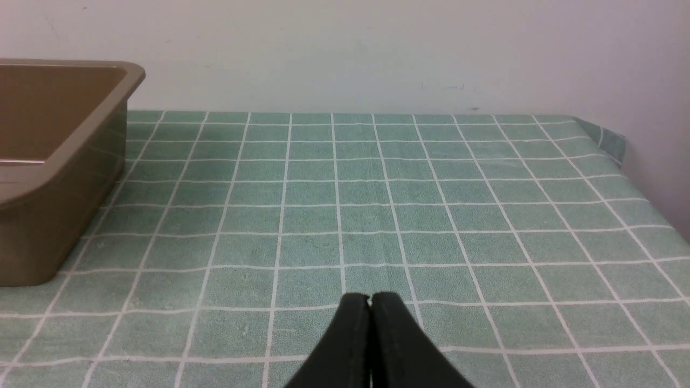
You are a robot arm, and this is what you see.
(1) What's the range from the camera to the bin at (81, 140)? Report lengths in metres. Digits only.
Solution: 0.335
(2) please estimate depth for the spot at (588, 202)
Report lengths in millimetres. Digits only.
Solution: 460
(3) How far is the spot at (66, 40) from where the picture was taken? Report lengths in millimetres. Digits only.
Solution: 562
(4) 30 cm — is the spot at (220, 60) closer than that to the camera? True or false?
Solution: False.
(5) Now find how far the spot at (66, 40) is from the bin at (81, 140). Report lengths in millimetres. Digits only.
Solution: 305
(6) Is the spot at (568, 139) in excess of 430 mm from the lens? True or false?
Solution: True.
